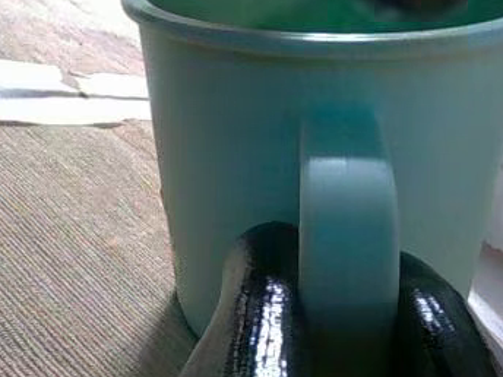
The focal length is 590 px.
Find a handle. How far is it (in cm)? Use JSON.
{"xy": [350, 250], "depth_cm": 7.2}
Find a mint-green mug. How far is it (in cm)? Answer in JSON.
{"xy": [328, 114], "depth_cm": 9.0}
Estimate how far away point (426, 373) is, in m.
0.065
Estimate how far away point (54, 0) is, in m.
0.317
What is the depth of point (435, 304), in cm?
7.2
